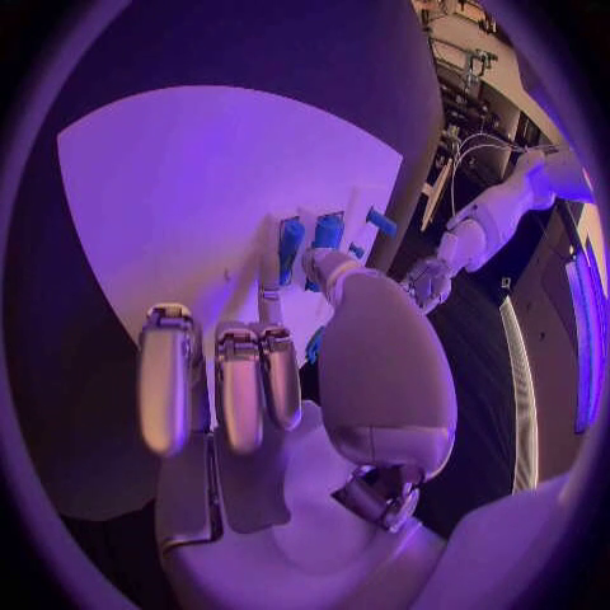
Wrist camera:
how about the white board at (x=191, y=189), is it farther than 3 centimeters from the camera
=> yes
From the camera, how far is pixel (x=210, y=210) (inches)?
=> 3 inches
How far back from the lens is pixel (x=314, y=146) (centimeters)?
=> 11 centimeters
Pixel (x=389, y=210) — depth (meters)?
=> 0.32 meters
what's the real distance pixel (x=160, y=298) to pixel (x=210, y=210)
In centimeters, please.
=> 5 centimeters
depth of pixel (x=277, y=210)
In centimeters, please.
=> 12 centimeters
